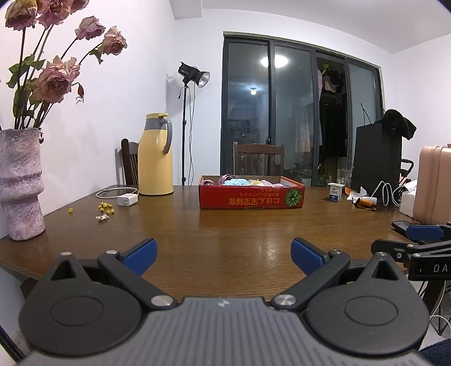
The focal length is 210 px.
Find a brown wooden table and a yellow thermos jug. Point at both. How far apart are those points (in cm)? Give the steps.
Brown wooden table: at (225, 234), depth ≈ 44.3 cm
Yellow thermos jug: at (155, 158), depth ≈ 73.9 cm
Offset across the image ≈ 33.1 cm
Depth offset = 73.9 − 44.3 = 29.6 cm
Distance = √(offset across the image² + depth offset²) = √(33.1² + 29.6²) = 44.4 cm
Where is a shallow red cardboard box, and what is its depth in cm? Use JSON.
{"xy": [251, 198], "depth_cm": 62.3}
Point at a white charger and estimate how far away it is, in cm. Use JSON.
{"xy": [127, 200], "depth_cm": 60.9}
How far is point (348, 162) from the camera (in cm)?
247.7
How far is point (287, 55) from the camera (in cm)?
218.9
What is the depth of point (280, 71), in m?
2.243
